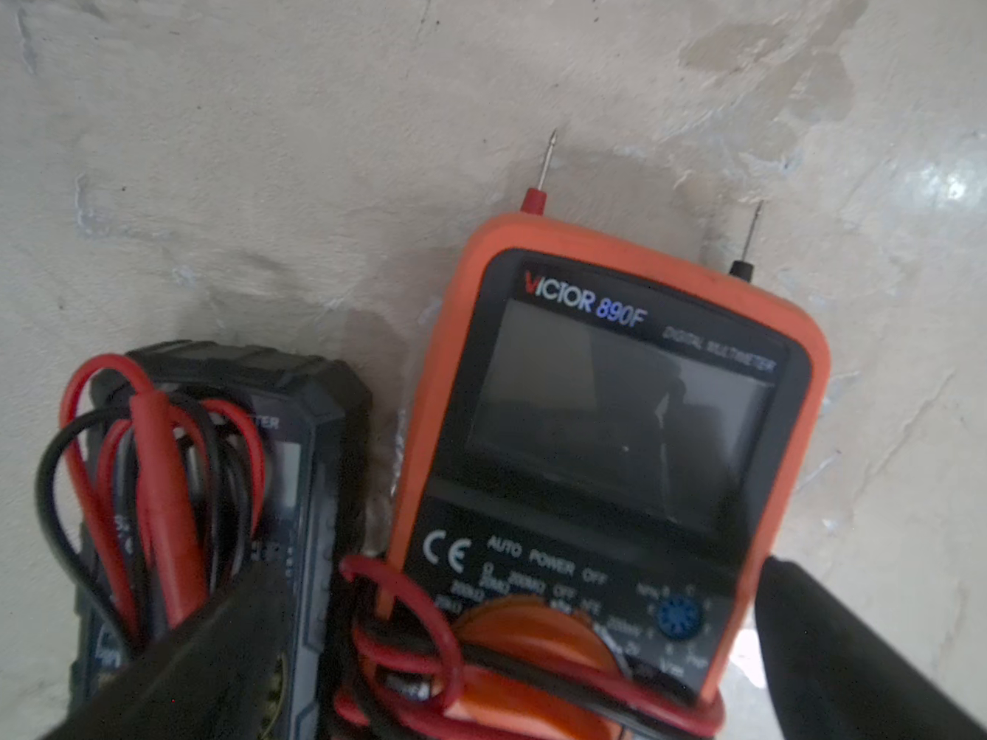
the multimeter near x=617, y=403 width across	7.9 cm
